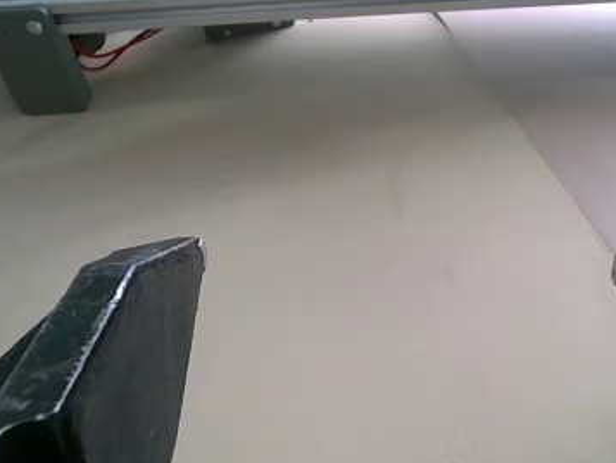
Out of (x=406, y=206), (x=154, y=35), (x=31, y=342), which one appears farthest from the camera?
(x=154, y=35)

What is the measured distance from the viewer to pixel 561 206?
319 mm

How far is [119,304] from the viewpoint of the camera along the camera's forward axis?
73mm

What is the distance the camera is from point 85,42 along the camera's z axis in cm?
40.8

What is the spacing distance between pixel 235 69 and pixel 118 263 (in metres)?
0.36

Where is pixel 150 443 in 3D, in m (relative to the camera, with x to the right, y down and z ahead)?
(-0.018, 0.024, 0.078)

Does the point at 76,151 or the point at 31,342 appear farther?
the point at 76,151

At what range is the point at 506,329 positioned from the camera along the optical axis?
0.893ft

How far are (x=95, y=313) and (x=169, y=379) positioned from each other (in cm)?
2.0

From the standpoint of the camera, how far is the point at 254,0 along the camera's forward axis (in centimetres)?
35.5

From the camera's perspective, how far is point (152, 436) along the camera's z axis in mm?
79

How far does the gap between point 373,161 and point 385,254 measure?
0.216 feet

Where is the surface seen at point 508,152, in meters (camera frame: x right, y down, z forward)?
(0.105, -0.041, 0.349)

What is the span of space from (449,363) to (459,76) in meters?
0.20

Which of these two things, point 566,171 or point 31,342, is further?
point 566,171

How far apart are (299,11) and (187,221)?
12.7 cm

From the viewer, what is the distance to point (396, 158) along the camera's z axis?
352mm

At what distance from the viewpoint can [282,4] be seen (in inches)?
14.25

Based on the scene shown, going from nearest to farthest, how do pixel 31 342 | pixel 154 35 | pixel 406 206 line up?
pixel 31 342
pixel 406 206
pixel 154 35

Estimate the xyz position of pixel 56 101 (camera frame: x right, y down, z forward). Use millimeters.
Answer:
(-143, -74, 399)

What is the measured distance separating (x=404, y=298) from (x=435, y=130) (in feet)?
0.39

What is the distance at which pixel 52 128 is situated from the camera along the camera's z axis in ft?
1.30
